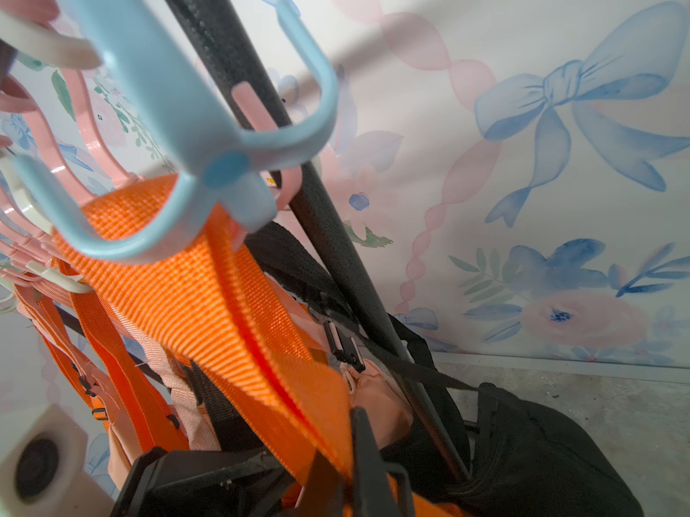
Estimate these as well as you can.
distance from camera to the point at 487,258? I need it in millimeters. 393 millimeters.
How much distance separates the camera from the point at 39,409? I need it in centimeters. 11.7 centimeters.
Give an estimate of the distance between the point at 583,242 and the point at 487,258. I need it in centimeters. 10.5 centimeters.
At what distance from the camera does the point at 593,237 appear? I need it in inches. 12.7 inches.
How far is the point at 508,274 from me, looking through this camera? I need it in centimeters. 39.9 centimeters.
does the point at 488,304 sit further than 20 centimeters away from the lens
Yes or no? Yes.
